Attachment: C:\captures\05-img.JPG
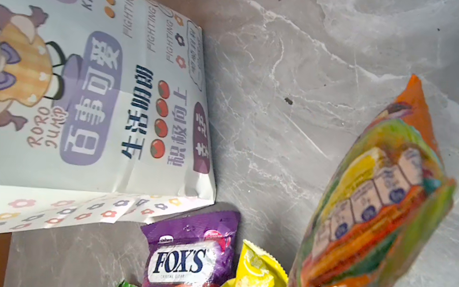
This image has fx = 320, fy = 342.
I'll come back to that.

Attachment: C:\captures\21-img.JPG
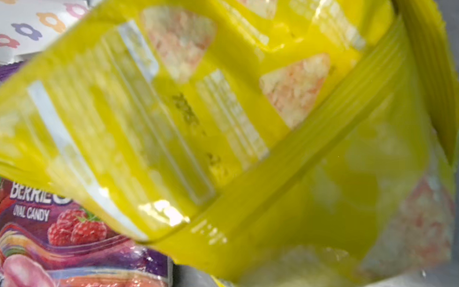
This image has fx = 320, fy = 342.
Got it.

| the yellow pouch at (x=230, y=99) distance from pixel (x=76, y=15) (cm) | 15.1 |
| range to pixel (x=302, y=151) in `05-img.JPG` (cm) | 28.5 |
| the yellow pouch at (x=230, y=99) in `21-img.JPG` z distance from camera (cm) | 7.0 |
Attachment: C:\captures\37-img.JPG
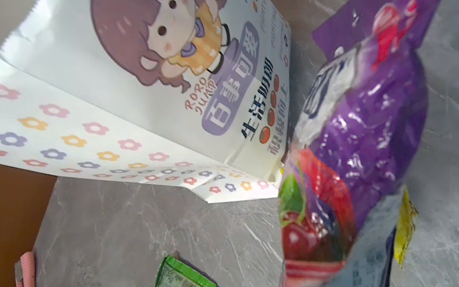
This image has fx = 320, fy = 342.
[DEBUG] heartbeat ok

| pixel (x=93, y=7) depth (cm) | 17.7 |
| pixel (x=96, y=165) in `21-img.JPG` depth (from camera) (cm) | 7.5 |
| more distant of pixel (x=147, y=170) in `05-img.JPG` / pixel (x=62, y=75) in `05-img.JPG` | pixel (x=147, y=170) in `05-img.JPG` |
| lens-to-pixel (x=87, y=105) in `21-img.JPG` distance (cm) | 7.5 |
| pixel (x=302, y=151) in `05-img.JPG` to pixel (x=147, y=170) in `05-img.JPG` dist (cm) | 13.2 |
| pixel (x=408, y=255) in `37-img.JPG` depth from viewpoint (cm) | 25.3 |
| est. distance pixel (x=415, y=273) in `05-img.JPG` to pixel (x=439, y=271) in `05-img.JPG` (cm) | 1.7 |
